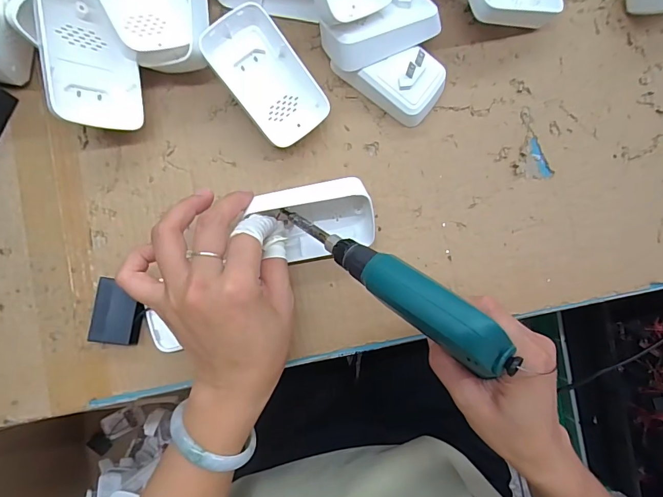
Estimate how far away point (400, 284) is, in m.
0.239
